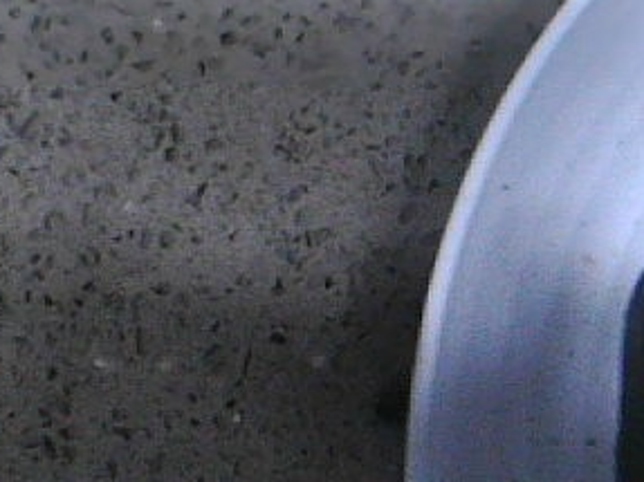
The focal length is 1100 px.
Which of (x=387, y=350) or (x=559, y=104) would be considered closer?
(x=559, y=104)

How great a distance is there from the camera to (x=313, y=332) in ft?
0.58

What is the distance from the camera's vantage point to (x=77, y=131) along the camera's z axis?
17.9 centimetres

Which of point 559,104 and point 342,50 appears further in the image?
point 342,50

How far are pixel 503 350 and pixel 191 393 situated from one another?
4.9 cm

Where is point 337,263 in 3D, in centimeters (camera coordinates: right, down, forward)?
(0.3, 0.4, 17.9)

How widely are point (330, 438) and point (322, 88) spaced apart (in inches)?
2.22

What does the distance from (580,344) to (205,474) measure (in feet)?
0.20

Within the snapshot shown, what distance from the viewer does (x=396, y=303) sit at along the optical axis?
179 mm

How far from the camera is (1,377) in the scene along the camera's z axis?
0.17 m

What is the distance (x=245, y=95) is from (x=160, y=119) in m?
0.01

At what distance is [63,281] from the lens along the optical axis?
0.578 ft

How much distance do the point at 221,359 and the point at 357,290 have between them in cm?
2.5

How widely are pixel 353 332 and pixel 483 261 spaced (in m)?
0.03

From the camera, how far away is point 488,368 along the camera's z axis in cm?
16.0

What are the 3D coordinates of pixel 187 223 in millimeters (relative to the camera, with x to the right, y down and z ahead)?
(-22, -3, 178)

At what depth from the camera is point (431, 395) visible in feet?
0.48

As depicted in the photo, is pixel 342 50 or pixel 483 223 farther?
pixel 342 50

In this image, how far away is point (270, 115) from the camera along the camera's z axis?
181 millimetres

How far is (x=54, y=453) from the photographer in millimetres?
174

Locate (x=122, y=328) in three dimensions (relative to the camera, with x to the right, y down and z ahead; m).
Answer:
(-0.032, 0.014, 0.176)
